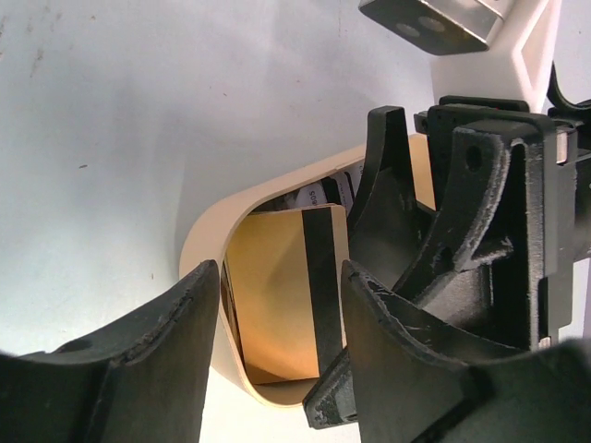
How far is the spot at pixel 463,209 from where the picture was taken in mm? 122 mm
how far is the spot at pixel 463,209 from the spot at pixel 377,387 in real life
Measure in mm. 62 mm
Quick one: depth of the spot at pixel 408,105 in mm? 313 mm
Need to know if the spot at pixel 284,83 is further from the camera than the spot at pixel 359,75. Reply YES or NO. NO
